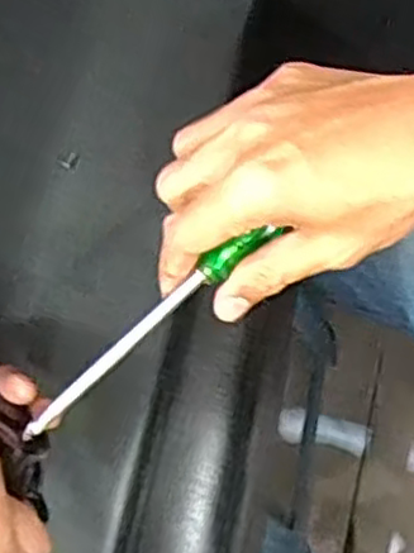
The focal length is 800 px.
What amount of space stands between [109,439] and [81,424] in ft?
0.058

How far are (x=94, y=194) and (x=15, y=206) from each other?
51mm

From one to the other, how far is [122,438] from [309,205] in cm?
21.9

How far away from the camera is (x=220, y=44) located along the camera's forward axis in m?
0.493

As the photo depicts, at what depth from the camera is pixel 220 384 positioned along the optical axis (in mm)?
519

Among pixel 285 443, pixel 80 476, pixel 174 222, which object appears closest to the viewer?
pixel 174 222

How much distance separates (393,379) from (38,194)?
0.706 m

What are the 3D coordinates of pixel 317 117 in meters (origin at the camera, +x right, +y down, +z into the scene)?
(0.045, -0.065, 0.325)

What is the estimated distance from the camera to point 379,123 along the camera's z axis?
1.037ft

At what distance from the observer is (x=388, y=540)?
105.6 centimetres

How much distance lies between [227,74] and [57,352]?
191mm

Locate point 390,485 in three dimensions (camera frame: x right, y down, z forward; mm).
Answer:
(237, 262, 1073)

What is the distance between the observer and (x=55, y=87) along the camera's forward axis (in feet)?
1.697

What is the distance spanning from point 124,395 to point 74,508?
0.062 meters

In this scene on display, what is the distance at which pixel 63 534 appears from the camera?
473mm

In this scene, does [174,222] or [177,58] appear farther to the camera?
[177,58]

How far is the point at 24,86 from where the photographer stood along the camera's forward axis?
20.70 inches

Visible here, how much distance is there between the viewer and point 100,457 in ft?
1.584

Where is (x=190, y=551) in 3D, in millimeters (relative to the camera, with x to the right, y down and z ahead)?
(-7, 155, 510)

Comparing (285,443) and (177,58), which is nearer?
(177,58)

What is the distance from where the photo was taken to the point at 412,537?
105.3cm

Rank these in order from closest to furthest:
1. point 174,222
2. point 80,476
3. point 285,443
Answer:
1. point 174,222
2. point 80,476
3. point 285,443
